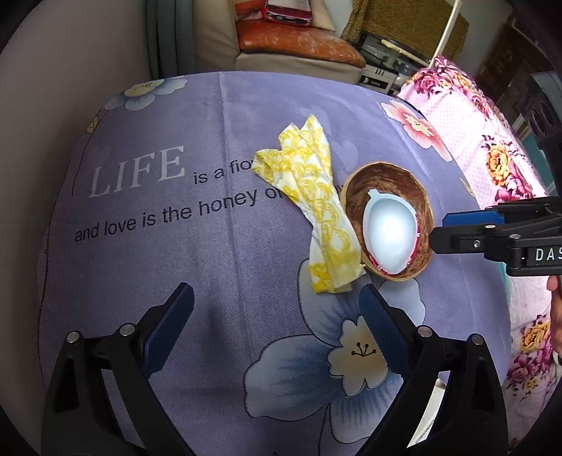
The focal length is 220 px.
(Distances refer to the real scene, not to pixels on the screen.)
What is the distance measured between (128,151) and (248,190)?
14.0 centimetres

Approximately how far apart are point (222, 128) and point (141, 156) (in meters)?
0.089

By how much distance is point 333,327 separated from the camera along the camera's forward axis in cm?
13.8

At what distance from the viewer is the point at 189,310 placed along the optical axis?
4.10 inches

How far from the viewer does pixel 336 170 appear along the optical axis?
204mm

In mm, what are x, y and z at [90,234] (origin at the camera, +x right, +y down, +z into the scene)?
(-159, 5, 135)

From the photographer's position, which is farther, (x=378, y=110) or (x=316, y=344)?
(x=378, y=110)

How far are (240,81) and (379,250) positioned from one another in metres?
0.283

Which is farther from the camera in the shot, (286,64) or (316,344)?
(286,64)

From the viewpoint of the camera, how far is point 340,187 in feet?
0.638

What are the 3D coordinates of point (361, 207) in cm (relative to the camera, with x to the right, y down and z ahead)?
(7.2, -1.7, 16.9)

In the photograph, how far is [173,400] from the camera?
0.097 meters

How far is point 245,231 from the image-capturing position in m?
0.159

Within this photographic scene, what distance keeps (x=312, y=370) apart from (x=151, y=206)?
0.176 metres

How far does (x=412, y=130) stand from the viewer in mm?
275

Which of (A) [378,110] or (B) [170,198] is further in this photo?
(A) [378,110]

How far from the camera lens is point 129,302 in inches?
4.83

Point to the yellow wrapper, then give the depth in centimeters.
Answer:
[316, 196], 15.2 centimeters
